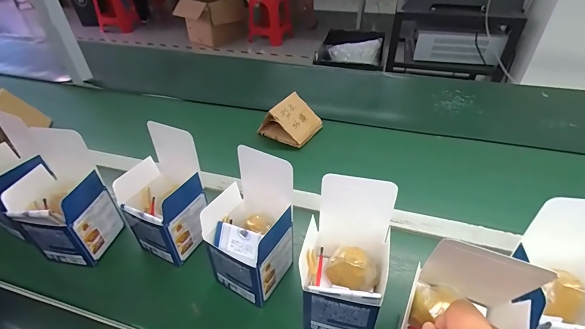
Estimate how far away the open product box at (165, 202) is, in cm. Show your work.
Opposite edges: (161, 123), (162, 258)
Real span ≈ 19.0 cm
Span in pixels = √((162 − 161)² + (258 − 123)²) = 135 px
Focal length ≈ 310 px
Depth = focal length × real span / span in pixels = 310 × 19.0 / 135 = 43.6 cm
